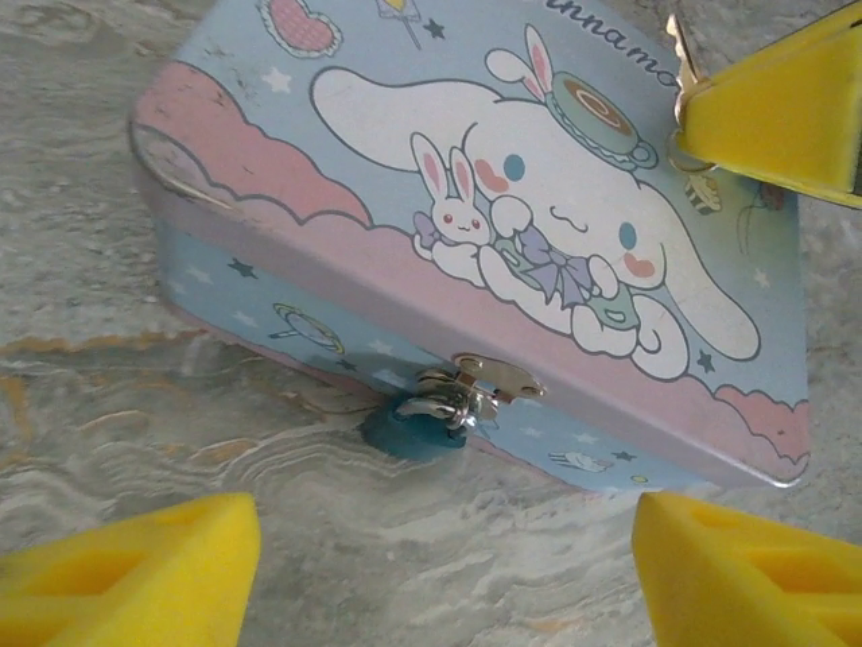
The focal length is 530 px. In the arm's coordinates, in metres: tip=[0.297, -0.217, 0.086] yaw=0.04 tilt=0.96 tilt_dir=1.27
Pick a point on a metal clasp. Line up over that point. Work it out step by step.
Metal clasp: pixel (472, 388)
Going straight down, the gripper lands at: (331, 534)
Offset right in the picture ~ 0.016 m
Offset up in the picture ~ 0.031 m
Picture right, in the arm's axes = (cos(yaw), sin(yaw)) = (cos(0.04), sin(0.04)) = (0.999, 0.040)
Picture up, in the arm's axes = (-sin(yaw), cos(yaw)) = (-0.040, 0.999)
Move = offset right * picture right + offset up * picture up = 0.016 * (0.999, 0.040) + 0.031 * (-0.040, 0.999) = (0.015, 0.032) m
Target = tip + move = (0.297, -0.217) + (0.015, 0.032) = (0.312, -0.185) m
Length of the move = sqrt(0.015**2 + 0.032**2) = 0.035 m
Lined up already (within 0.02 m)? 0.035 >= 0.02, so no
